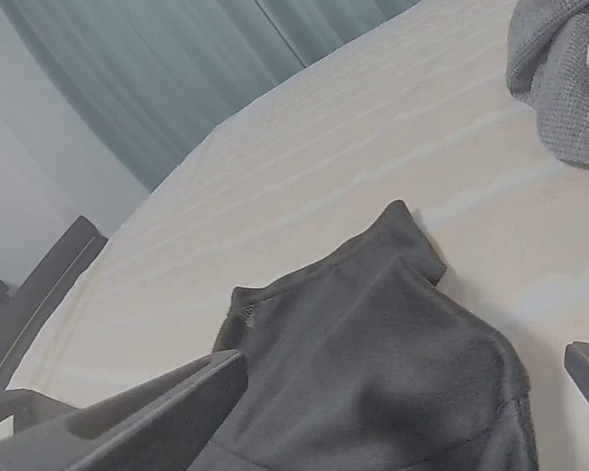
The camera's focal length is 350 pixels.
The distance from the camera to the spot at (187, 146) is 211 cm.
Depth-wise, of the spot at (72, 194) and the spot at (111, 57), the nearer is the spot at (111, 57).
Between the spot at (119, 117) and the spot at (386, 300), the distance is 241 cm.
The range from the camera to the spot at (390, 186) is 24 cm.
Looking at the spot at (386, 300) and the spot at (119, 117), the one further back is the spot at (119, 117).
In this image, the depth of the spot at (369, 61) is roughly 59 cm.
The direct distance between the spot at (72, 194) and the spot at (187, 146) works out to 83 cm.
